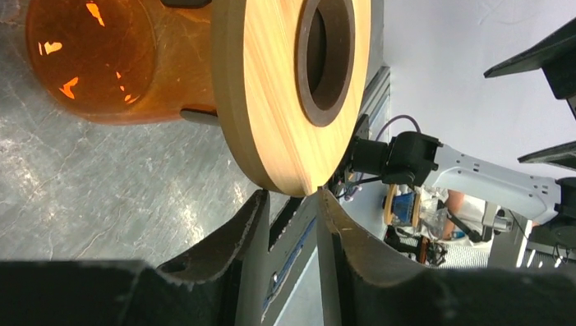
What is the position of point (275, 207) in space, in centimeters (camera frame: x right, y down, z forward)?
(-1.5, 5.5, 44.5)

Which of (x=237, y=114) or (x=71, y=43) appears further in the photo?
(x=71, y=43)

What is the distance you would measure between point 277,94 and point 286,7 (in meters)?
0.027

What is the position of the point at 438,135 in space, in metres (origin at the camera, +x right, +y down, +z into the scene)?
(0.384, -0.072, 0.893)

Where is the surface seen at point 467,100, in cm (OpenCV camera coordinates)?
(41.8, -14.5, 80.6)

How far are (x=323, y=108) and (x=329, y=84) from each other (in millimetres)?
18

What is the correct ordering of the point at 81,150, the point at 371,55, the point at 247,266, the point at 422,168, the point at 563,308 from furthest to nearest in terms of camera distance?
the point at 371,55
the point at 422,168
the point at 81,150
the point at 247,266
the point at 563,308

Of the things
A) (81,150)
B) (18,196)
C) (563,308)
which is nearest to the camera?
(563,308)

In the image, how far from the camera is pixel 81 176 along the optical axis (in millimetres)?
211

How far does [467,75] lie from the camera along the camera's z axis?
0.774 meters

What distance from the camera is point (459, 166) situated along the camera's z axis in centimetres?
56.4

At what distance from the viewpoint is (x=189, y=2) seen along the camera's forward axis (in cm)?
13.6

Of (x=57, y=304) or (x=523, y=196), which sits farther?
(x=523, y=196)

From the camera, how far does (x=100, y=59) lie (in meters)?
0.204

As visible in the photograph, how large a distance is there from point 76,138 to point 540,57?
385 mm

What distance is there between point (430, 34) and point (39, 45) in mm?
764

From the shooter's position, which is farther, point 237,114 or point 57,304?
point 237,114

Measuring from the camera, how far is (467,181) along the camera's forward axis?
56.3 centimetres

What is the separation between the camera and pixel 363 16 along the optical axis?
17.2 cm

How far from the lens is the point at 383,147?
622 millimetres

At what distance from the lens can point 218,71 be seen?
0.098 metres

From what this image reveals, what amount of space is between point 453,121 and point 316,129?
32.01 inches

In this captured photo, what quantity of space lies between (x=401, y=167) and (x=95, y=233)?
0.474 m
